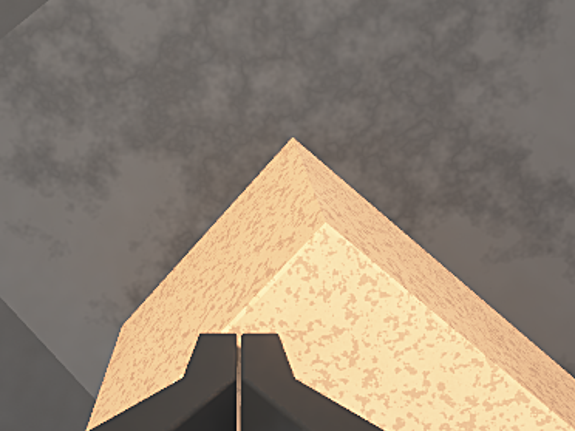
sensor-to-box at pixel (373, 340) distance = 14 cm.
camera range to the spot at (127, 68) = 20 cm.
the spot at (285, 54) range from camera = 20 cm.
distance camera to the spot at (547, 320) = 24 cm.
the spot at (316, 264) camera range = 13 cm.
